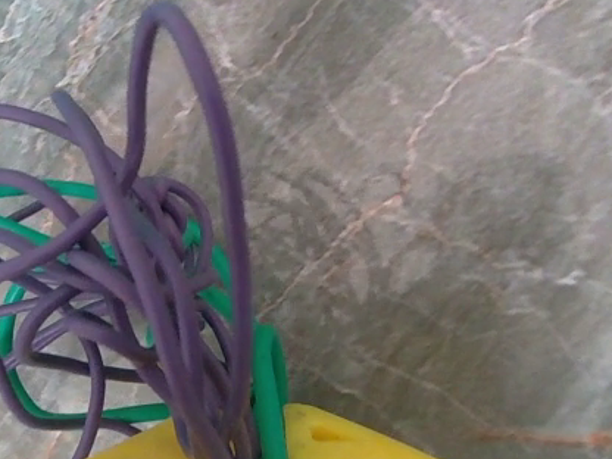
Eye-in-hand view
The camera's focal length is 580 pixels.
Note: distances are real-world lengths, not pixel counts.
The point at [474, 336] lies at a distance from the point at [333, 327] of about 24mm.
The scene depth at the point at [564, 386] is 95mm.
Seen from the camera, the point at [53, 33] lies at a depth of 122mm.
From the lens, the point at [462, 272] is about 99mm away.
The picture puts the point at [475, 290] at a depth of 99mm.
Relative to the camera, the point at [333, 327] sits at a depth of 106mm.
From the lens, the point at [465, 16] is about 99mm away.
